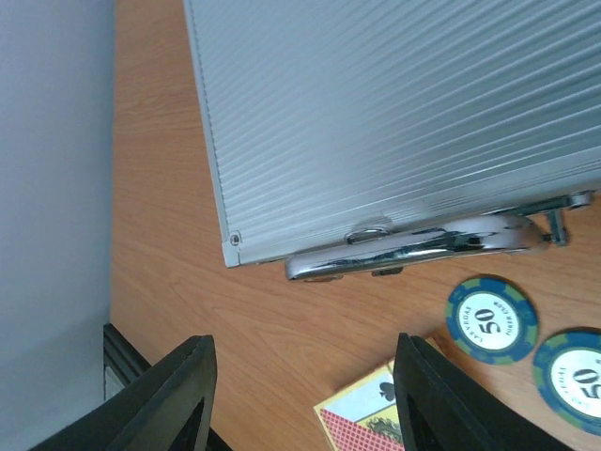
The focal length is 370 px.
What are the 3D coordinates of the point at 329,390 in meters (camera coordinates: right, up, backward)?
(0.019, -0.110, -0.244)

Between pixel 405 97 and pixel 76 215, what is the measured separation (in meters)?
0.56

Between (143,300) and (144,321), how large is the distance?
29 mm

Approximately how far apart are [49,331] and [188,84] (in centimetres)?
44.5

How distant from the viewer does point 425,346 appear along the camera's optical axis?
0.08 meters

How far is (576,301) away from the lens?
14.5cm

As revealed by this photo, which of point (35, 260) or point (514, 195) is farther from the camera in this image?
point (35, 260)

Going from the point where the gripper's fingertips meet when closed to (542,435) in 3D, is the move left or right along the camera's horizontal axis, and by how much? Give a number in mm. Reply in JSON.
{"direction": "right", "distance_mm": 33}

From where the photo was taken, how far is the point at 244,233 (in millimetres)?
196

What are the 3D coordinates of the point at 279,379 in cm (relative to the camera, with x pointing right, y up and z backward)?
(-1.7, -11.8, -28.0)

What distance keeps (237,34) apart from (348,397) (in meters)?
0.21

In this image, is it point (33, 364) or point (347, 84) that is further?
point (33, 364)

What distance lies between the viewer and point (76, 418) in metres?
0.60

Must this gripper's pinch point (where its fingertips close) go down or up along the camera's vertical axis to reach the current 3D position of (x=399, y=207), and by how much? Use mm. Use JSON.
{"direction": "up", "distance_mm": 40}

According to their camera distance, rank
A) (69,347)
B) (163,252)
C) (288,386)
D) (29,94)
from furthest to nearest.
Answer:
(69,347), (29,94), (163,252), (288,386)

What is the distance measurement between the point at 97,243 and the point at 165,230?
0.24 meters

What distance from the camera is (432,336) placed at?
7.48 inches

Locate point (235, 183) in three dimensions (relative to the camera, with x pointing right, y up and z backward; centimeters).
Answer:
(-3.6, 2.2, -19.9)

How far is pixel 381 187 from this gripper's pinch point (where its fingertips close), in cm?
6.7

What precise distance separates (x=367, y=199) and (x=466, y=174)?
0.04 metres

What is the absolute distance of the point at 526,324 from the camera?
156 millimetres

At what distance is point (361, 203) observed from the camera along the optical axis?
0.14 meters

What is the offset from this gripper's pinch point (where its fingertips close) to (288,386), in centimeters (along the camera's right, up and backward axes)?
(-1.0, -8.7, -17.8)

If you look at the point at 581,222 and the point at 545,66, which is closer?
the point at 545,66

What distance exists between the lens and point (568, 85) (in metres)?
0.09

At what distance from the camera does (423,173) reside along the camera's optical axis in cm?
12.2

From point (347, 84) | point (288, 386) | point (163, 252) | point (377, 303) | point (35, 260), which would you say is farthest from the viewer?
point (35, 260)
